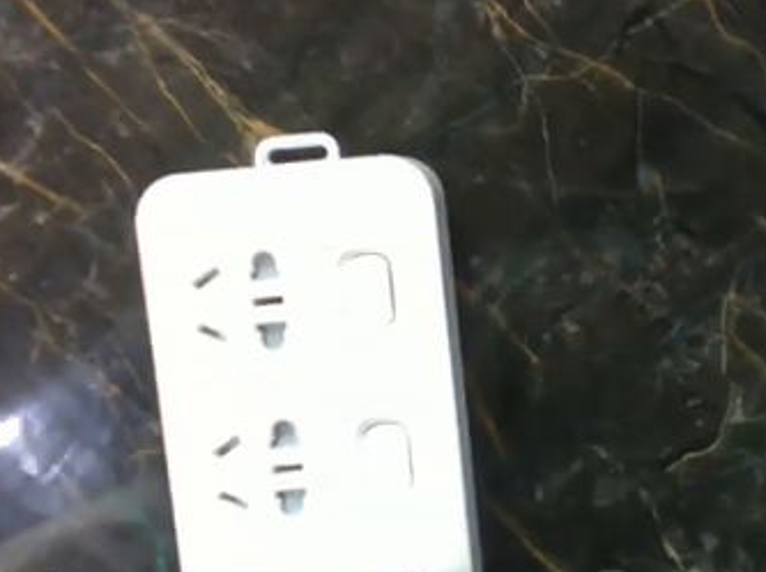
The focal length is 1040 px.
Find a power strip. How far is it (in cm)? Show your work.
Position in the image: (297, 267)
Opposite edges: (162, 416), (461, 378)
Span in the image = √((461 − 162)² + (416 − 378)²) = 301 px
Real span ≈ 7.2 cm
Distance from the camera = focal length × real span ÷ span in the image = 1040 × 7.2 ÷ 301 = 24.9 cm
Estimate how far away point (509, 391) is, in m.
0.28
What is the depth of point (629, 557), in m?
0.28
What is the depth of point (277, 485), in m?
0.25
